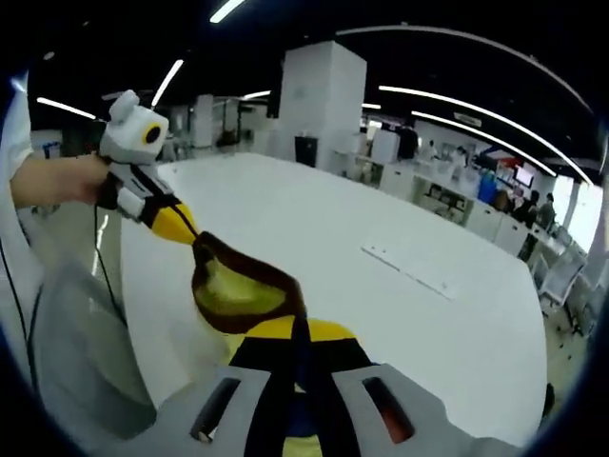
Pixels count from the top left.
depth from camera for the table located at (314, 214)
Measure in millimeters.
710
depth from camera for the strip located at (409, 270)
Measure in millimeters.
464
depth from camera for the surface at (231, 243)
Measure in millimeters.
507
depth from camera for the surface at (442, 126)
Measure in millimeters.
5769
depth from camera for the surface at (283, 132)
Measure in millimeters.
3216
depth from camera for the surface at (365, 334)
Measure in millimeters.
302
